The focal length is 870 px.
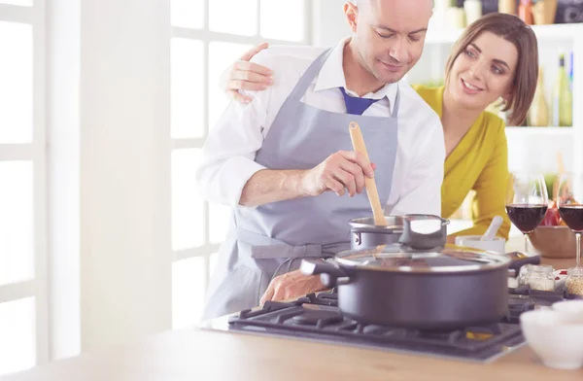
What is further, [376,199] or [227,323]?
[376,199]

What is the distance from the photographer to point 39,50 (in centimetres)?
296

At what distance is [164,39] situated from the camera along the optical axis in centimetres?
332

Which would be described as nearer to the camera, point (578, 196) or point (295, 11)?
point (578, 196)

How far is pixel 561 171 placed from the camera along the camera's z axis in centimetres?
459

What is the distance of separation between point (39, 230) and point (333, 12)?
2.23 metres

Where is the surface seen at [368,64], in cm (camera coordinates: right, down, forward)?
(20, -33, 227)

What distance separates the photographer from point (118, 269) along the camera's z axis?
313 cm

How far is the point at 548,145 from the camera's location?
15.5 feet

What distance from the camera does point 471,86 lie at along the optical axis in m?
3.01

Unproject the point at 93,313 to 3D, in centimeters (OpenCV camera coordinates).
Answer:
(-69, 43, 305)

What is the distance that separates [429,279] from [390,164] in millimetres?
1130

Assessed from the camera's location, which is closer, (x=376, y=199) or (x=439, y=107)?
(x=376, y=199)

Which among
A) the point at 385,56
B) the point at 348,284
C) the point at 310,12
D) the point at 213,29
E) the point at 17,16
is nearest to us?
the point at 348,284

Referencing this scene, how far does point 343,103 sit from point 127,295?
1239 millimetres

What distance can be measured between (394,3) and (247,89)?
1.49ft

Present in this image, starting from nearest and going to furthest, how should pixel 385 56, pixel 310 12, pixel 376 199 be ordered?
pixel 376 199 → pixel 385 56 → pixel 310 12

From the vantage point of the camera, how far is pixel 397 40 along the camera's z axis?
2.19m

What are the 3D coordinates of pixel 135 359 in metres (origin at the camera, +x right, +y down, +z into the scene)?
(-0.23, 0.25, 1.31)

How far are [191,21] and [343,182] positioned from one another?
85.1 inches

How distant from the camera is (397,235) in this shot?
1.76m

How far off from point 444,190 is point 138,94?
3.85ft

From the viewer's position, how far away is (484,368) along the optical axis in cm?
123
